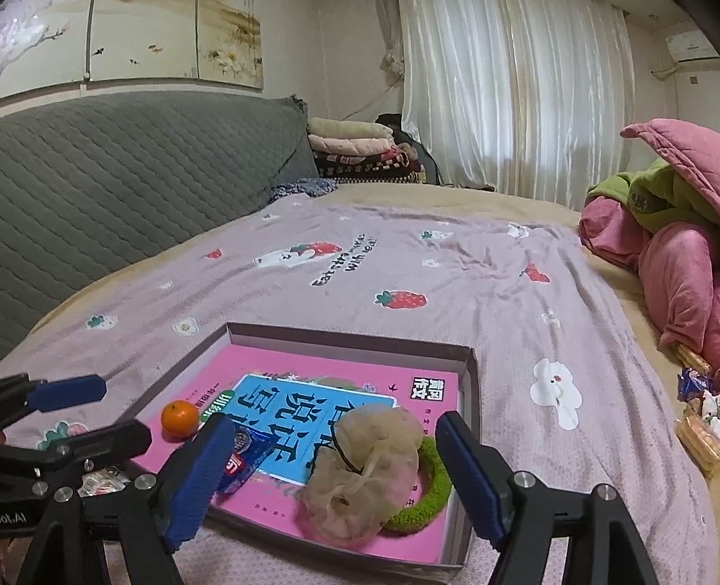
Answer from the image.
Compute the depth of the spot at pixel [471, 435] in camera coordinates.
around 9.3 centimetres
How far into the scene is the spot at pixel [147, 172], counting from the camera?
around 75.8 centimetres
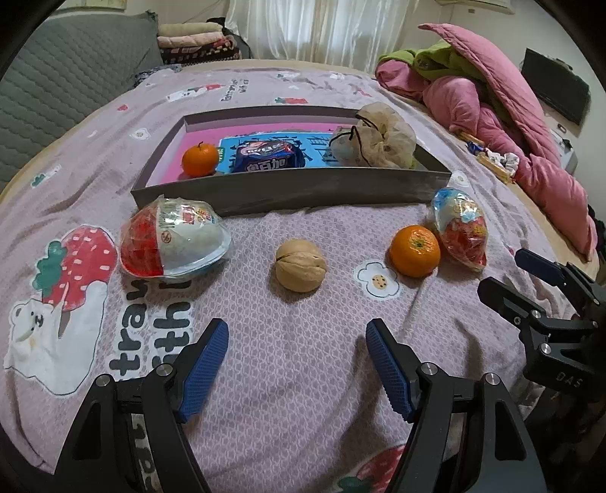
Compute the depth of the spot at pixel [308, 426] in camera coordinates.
around 9.4 centimetres
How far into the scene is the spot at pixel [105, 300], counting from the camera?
around 11.5 centimetres
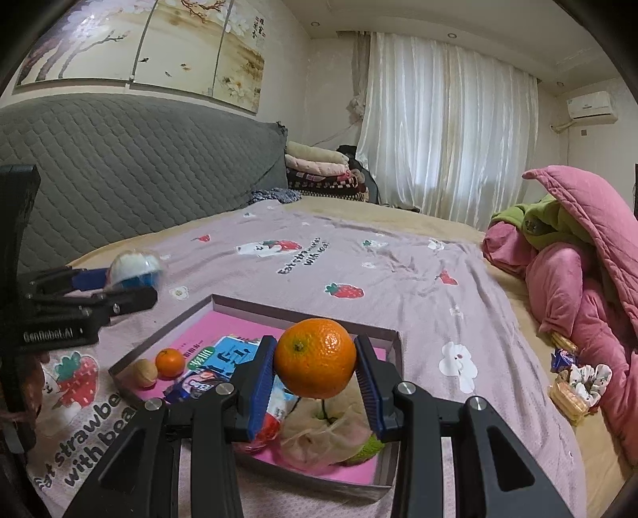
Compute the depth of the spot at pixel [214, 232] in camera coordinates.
around 73.1 centimetres
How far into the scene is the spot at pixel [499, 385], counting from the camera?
around 24.5 centimetres
